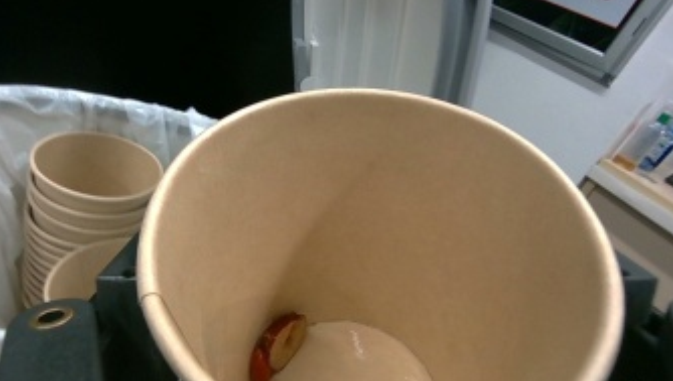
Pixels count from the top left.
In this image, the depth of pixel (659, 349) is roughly 0.065 m.
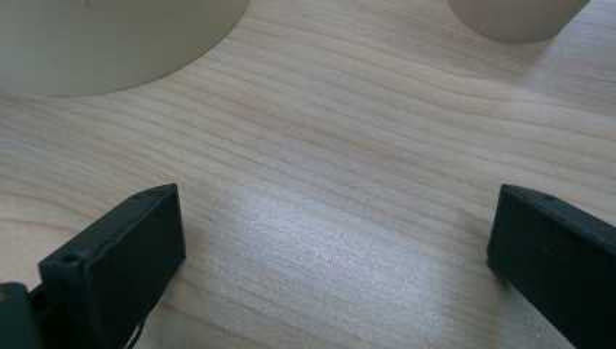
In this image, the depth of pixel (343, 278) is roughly 0.095 m.
